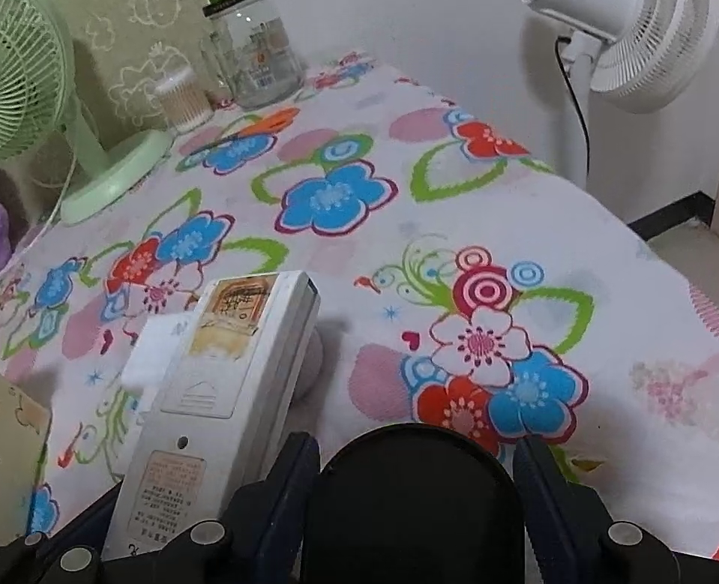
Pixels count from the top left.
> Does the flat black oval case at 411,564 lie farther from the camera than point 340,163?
no
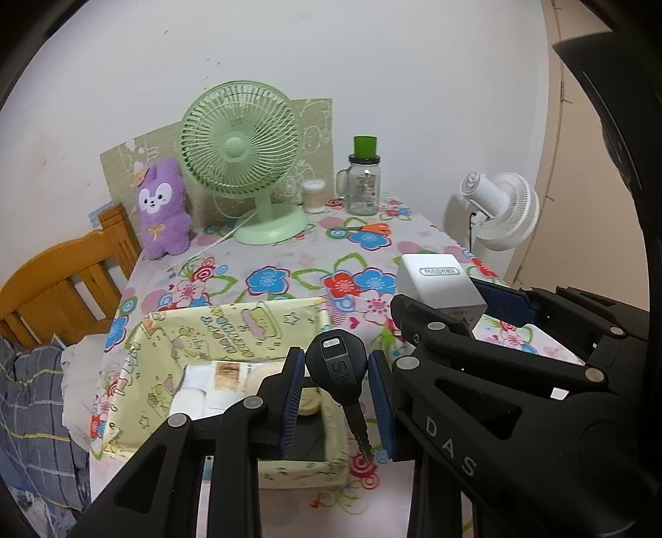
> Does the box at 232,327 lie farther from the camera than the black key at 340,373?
yes
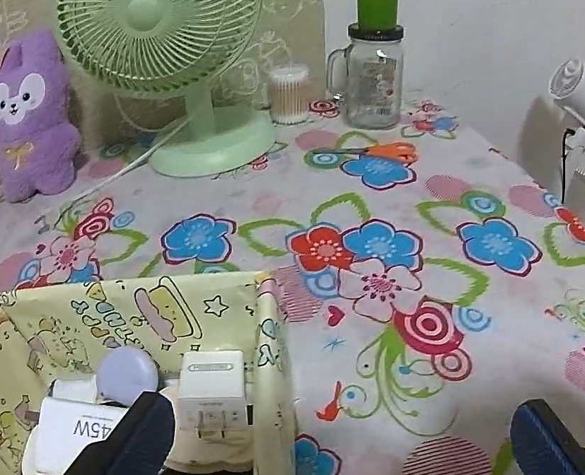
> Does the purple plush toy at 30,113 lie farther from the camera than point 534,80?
no
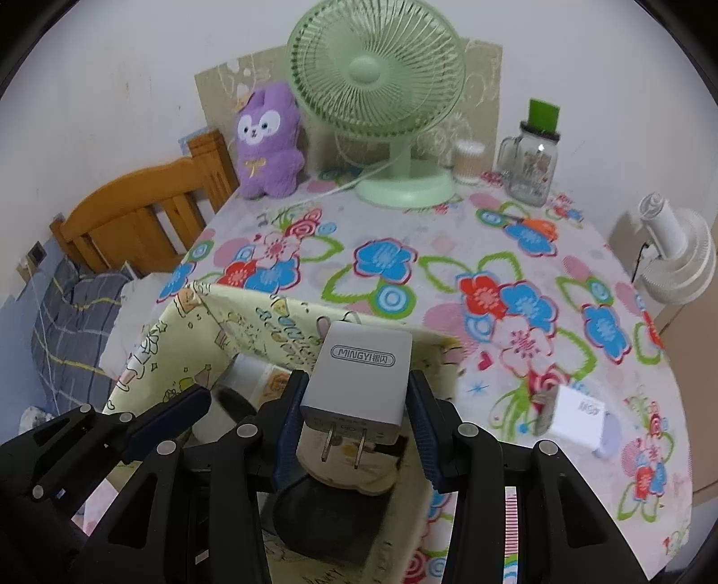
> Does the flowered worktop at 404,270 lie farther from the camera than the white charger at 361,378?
yes
